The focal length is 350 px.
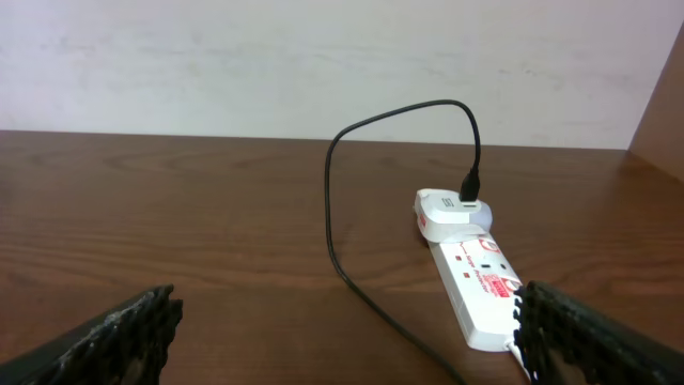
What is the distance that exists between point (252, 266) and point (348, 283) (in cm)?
9.8

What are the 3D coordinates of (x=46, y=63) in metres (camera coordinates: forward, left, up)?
(0.542, 0.461, 0.201)

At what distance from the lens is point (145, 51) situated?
0.537 meters

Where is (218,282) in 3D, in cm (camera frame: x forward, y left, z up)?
(32.6, 11.3, -8.7)

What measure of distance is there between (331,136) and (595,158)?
18.08 inches

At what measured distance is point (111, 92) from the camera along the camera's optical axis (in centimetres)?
56.8

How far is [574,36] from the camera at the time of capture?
543 millimetres

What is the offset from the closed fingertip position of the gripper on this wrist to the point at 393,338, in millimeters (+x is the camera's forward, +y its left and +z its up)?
(181, -44, -83)

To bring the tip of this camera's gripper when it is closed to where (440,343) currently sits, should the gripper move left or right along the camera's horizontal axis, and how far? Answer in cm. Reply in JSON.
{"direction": "right", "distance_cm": 8.1}

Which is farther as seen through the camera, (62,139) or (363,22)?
(62,139)

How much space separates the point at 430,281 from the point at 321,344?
122 mm

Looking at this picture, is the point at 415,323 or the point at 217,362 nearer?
the point at 217,362

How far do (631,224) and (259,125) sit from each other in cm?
55.6

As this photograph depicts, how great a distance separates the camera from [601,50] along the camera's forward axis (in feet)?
1.821

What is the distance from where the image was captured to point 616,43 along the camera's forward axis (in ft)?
1.803

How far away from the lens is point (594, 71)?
22.45 inches

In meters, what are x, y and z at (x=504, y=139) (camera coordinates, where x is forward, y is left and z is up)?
(0.629, -0.302, 0.093)

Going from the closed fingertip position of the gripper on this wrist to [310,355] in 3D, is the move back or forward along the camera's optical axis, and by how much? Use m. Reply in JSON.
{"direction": "forward", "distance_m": 0.167}

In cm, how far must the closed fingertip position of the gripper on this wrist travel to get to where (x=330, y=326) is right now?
20.6

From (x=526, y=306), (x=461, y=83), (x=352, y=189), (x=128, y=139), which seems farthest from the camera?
(x=128, y=139)

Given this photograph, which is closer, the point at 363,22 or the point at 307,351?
the point at 307,351

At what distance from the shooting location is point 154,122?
595 millimetres

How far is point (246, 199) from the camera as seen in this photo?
45.6cm

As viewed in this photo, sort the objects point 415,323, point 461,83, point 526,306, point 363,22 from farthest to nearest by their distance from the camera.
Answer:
1. point 461,83
2. point 363,22
3. point 415,323
4. point 526,306

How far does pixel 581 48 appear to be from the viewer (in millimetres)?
553

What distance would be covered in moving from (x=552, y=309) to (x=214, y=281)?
0.305 meters

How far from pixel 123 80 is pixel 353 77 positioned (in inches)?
14.70
